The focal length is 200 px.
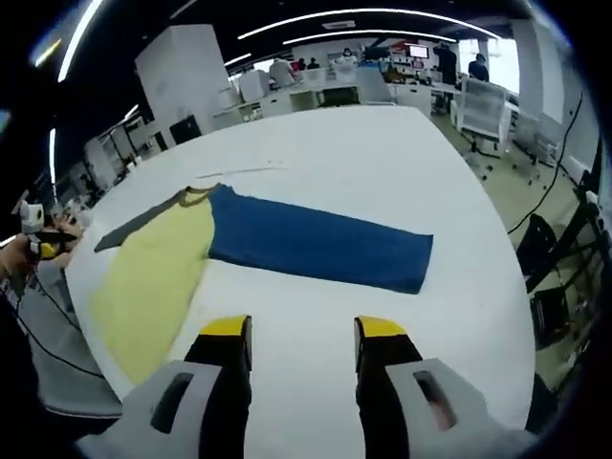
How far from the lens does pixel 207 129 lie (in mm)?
2586

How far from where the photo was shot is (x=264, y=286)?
0.235 metres

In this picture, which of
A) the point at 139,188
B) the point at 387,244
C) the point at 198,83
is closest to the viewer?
the point at 387,244

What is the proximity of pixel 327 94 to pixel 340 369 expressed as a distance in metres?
3.318

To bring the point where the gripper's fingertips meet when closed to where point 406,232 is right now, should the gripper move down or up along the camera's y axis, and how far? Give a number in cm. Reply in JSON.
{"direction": "up", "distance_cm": 5.1}

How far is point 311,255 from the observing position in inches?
9.90

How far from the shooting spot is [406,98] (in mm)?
1554

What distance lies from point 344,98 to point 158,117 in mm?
3119

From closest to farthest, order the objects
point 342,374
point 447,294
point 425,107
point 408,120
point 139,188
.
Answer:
point 342,374 < point 447,294 < point 408,120 < point 139,188 < point 425,107

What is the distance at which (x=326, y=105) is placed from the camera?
272.4 centimetres

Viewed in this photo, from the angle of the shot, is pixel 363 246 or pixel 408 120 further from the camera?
pixel 408 120

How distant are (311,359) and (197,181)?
559mm

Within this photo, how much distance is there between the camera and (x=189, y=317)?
0.218 m

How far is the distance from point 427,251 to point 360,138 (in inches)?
15.68

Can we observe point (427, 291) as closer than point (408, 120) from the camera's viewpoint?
Yes

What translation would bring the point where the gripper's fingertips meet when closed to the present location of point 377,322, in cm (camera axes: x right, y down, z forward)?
(2.7, -0.7, -3.6)

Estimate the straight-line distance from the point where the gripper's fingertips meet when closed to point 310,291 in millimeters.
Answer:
92

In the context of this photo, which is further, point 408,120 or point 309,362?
point 408,120

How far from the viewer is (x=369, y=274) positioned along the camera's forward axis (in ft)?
0.699

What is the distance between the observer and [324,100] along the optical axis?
8.788 ft

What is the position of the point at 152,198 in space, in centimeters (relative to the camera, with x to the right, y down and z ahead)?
(-52.8, -11.0, 56.3)

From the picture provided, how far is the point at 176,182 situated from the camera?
59.5cm

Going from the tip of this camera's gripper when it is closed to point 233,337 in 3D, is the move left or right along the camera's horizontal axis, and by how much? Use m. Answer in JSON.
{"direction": "left", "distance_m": 0.043}

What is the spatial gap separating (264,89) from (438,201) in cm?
260.0

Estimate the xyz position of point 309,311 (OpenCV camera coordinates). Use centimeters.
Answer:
(0.7, 8.6, 20.1)

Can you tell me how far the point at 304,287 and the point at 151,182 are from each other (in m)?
0.911

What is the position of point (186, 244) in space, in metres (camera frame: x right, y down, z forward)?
(-0.210, 0.027, 0.324)
